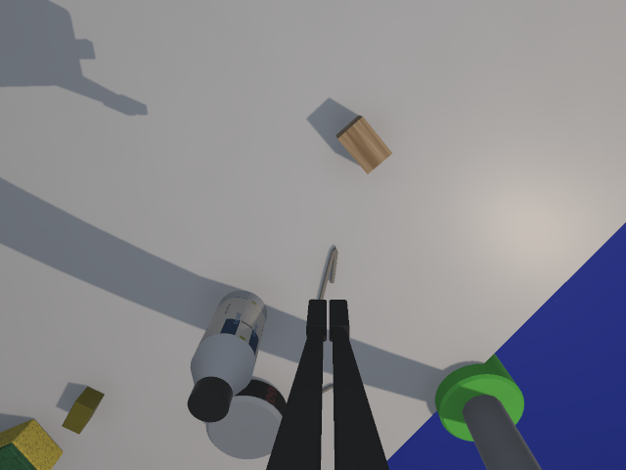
**Question:** What's the left-right and up-down distance between where the gripper is pointing and the bottle? Round it.
**Answer:** Left 0.08 meters; down 0.10 meters.

**Question:** What's the left-right and up-down distance between where the gripper is pointing and the block at pixel (364, 144)? Round it.
**Answer:** Right 0.03 meters; up 0.05 meters.

**Question:** What's the left-right and up-down distance between where the gripper is pointing and pixel (22, 151)? Round it.
**Answer:** Left 0.28 meters; up 0.04 meters.

**Question:** What's the left-right and up-down distance between where the gripper is pointing and the can? Round it.
**Answer:** Left 0.08 meters; down 0.24 meters.

**Question:** What's the left-right and up-down distance between where the gripper is pointing and the block at pixel (82, 410)? Round it.
**Answer:** Left 0.26 meters; down 0.23 meters.

**Question:** What's the left-right and up-down distance between where the gripper is pointing and pixel (145, 408)? Round it.
**Answer:** Left 0.21 meters; down 0.25 meters.

**Question:** Please report the left/right offset of pixel (290, 243) from the gripper. Round it.
**Answer:** Left 0.04 meters.

